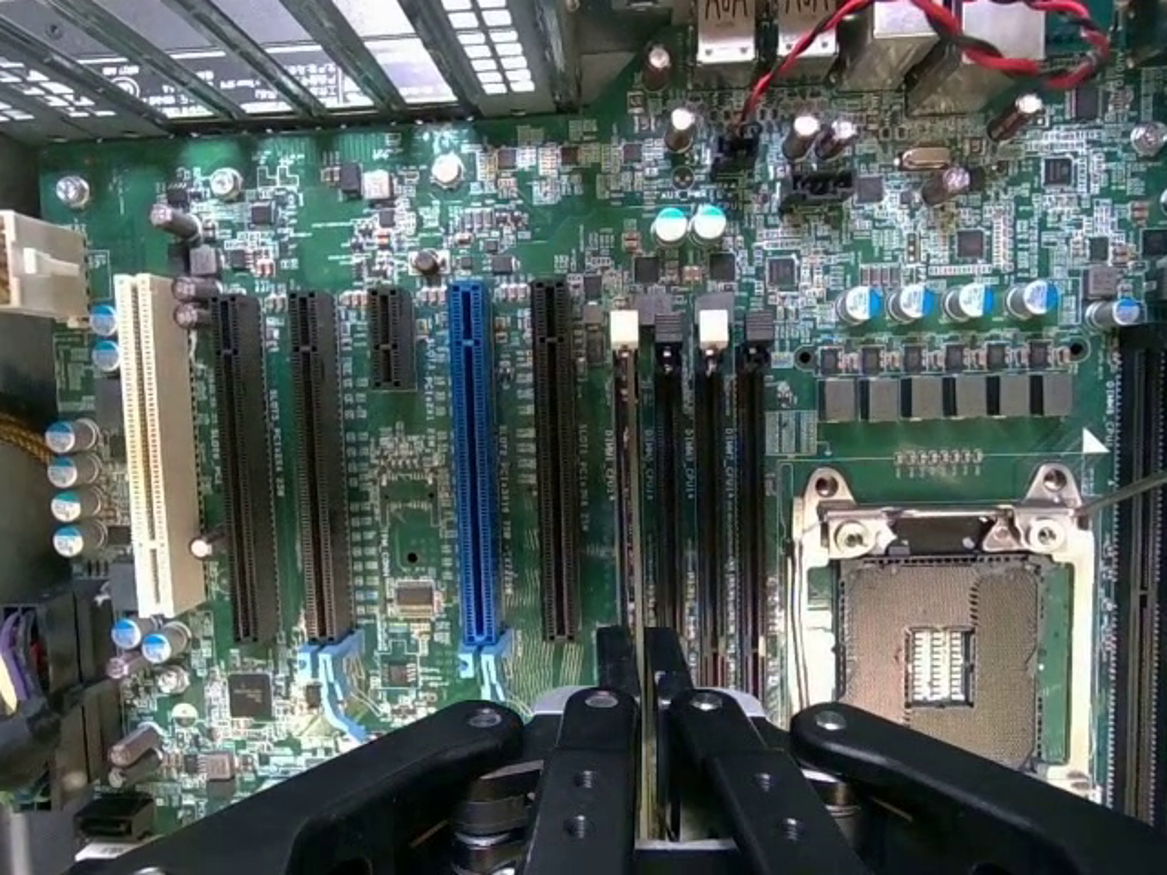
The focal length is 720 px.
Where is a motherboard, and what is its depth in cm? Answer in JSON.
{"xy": [447, 400], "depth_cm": 18.7}
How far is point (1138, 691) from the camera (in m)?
0.18
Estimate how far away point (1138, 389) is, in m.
0.17
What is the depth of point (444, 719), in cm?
10.3
